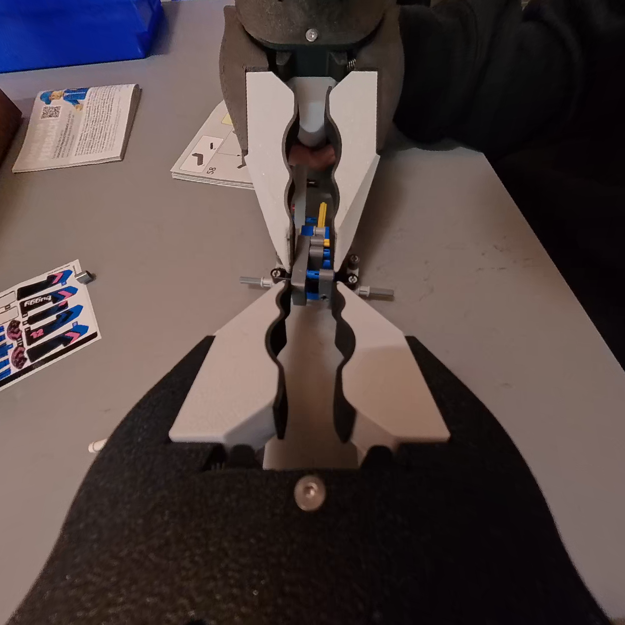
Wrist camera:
Looking at this photo, what's the depth of the spot at pixel <4, 246>? (in inches) Answer in JSON.

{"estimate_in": 8.4}

distance camera the spot at pixel <604, 589>
(in inches) Answer in JSON.

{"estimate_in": 4.5}

How far away from the viewer does the spot at pixel <366, 530> sit? (in inches) Answer in JSON.

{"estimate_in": 1.8}

What's the camera's distance to the grey table near <169, 236>? (in inches) Answer in JSON.

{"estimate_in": 8.4}

how far away is the thin grey axle near <375, 291> from the camera in this shot
(in inches) Answer in JSON.

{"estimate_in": 6.9}

